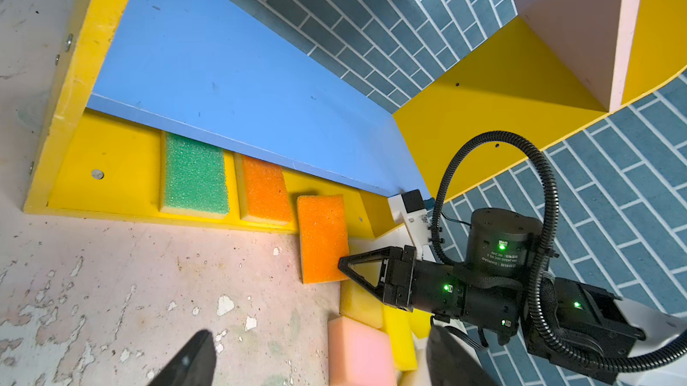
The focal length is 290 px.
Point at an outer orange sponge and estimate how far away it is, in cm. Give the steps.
Location: (322, 219)
Opposite edges: (299, 240), (347, 236)
Size in pixels = √((347 − 299)² + (240 − 236)²) = 48 px
True size ≈ 6.8 cm
Distance from the camera = focal length × true size ÷ size in pixels = 290 × 6.8 ÷ 48 = 41.1 cm
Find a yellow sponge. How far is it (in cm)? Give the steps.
Location: (361, 305)
Opposite edges: (340, 295), (382, 312)
Size in pixels = √((382 − 340)² + (312 − 295)²) = 45 px
True size ≈ 7.2 cm
Distance from the camera = focal length × true size ÷ size in pixels = 290 × 7.2 ÷ 45 = 46.4 cm
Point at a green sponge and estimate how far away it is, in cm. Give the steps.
Location: (193, 173)
Opposite edges: (161, 174), (225, 176)
Size in pixels = √((225 − 161)² + (176 − 174)²) = 64 px
True size ≈ 6.7 cm
Distance from the camera = focal length × true size ÷ size in pixels = 290 × 6.7 ÷ 64 = 30.4 cm
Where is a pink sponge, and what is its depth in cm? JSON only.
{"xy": [361, 366], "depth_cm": 36.4}
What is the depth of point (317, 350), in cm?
36.6
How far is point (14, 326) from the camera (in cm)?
19.9
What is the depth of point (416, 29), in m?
0.713
